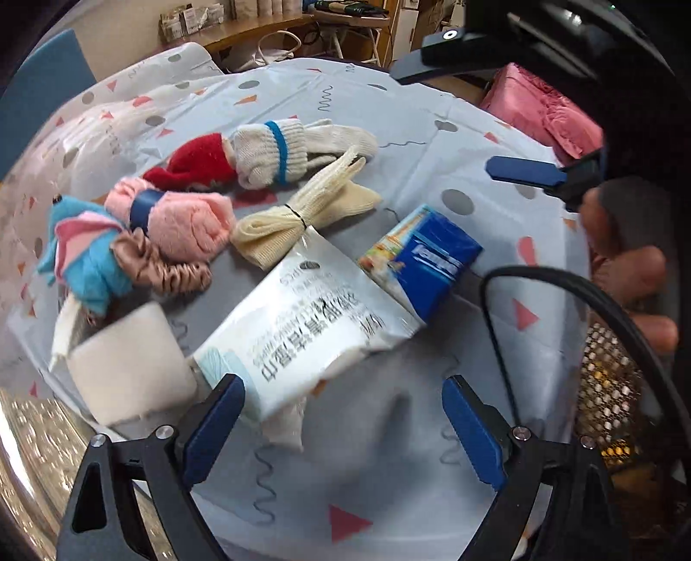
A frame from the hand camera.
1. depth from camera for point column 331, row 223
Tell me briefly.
The camera is 18.9 centimetres from point column 331, row 223.
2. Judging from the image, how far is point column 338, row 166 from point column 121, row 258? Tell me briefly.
Estimated: 15.2 centimetres.
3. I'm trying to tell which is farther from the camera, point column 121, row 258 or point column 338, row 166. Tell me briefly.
It would be point column 338, row 166.
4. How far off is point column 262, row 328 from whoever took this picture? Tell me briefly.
About 12.8 centimetres from the camera.
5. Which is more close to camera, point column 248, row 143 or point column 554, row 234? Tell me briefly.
Pretty sure it's point column 248, row 143.
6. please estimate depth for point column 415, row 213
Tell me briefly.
It's about 17.0 centimetres away.
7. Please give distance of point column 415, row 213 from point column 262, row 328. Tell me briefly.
Roughly 12.3 centimetres.
